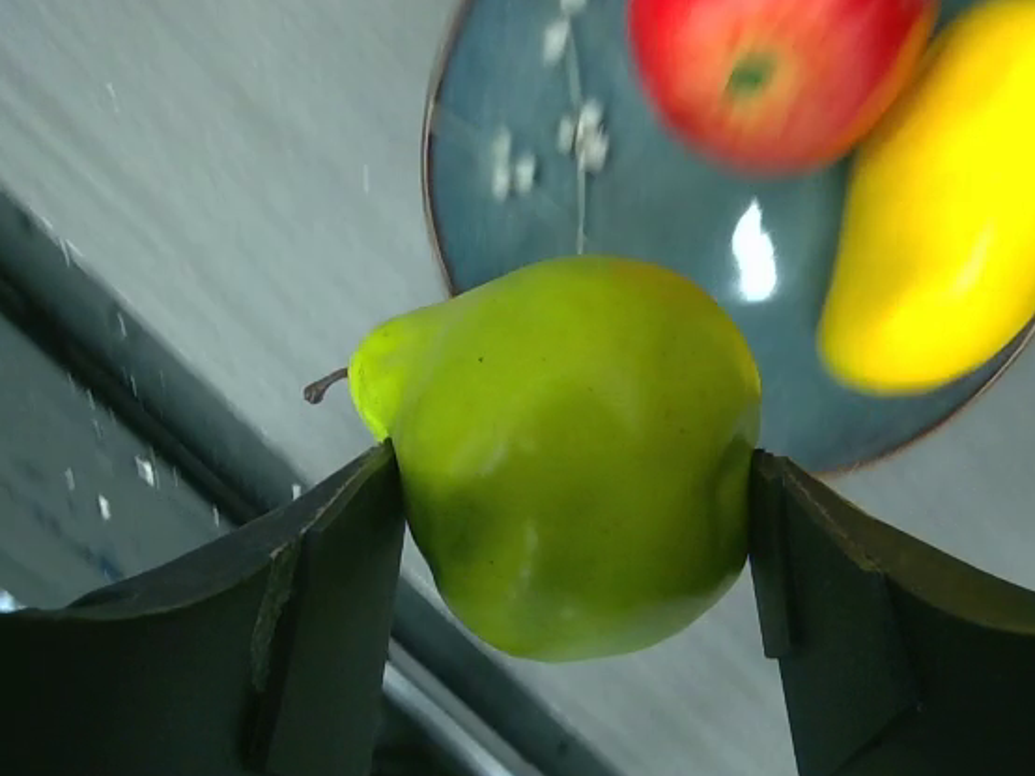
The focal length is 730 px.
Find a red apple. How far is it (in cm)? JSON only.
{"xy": [776, 36], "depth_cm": 16.7}
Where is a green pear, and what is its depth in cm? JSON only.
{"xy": [563, 419], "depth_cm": 11.2}
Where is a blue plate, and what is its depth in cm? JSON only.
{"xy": [544, 178], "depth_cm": 24.6}
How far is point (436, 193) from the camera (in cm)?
23.7
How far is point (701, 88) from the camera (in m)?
0.179
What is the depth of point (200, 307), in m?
0.281
